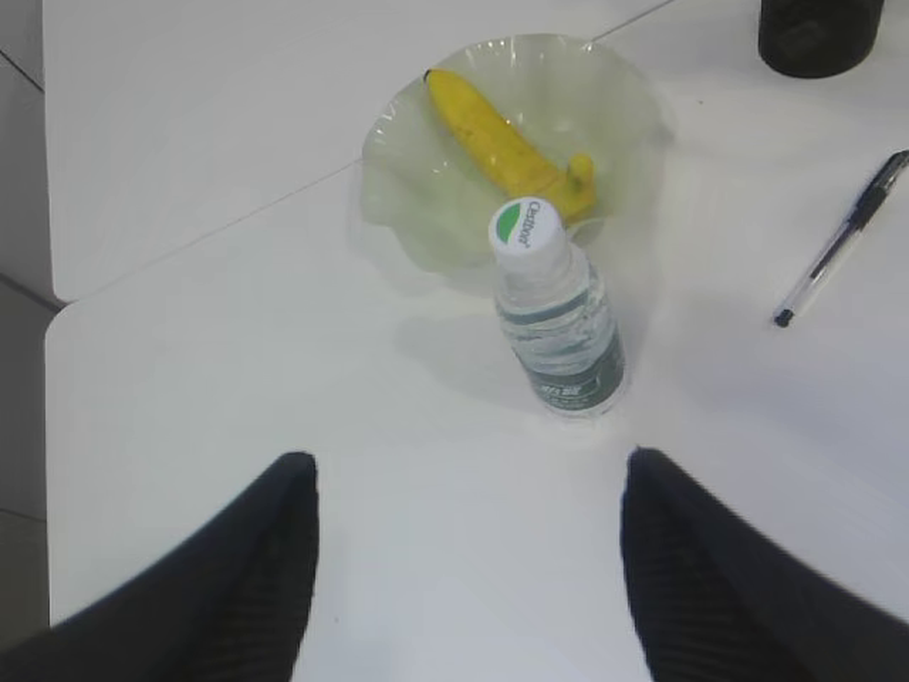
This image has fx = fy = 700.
Q: If someone wrongly assumed the banana and the bottle at 560,327 were equally far from the camera, would they underestimate or overestimate how big the banana is compared with the bottle at 560,327? Return JSON.
A: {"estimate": "underestimate"}
Q: Does the banana miss out on being the more distant of it and the bottle at 560,327 from the lens? Return JSON.
A: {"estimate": "no"}
